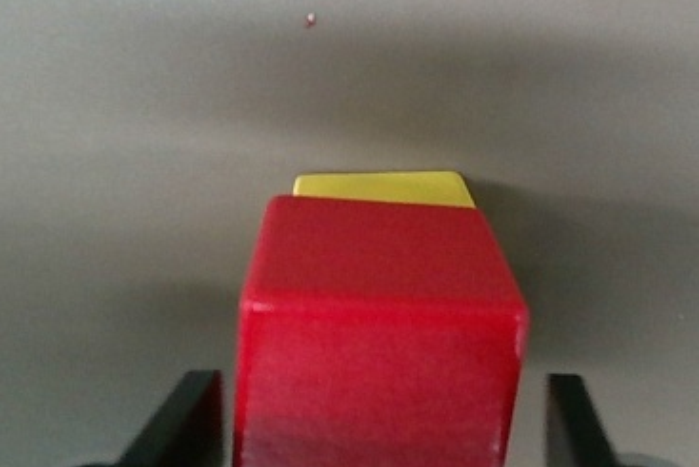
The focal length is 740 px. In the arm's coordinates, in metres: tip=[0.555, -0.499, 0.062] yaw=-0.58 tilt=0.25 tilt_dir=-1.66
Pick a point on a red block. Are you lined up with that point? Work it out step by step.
Red block: at (378, 366)
Where the gripper would land: (384, 405)
Offset right in the image ≈ -0.002 m
Offset up in the image ≈ 0.025 m
Image right, in the arm's axes = (cos(yaw), sin(yaw)) = (cos(-0.58), sin(-0.58)) = (0.836, -0.548)
Image up, in the arm's axes = (-sin(yaw), cos(yaw)) = (0.548, 0.836)
Move = offset right * image right + offset up * image up = -0.002 * (0.836, -0.548) + 0.025 * (0.548, 0.836) = (0.012, 0.022) m
Target = tip + move = (0.555, -0.499) + (0.012, 0.022) = (0.567, -0.477) m
Distance to move = sqrt(0.012^2 + 0.022^2) = 0.025 m
Lined up (within 0.02 m)? 0.025 >= 0.02, so no
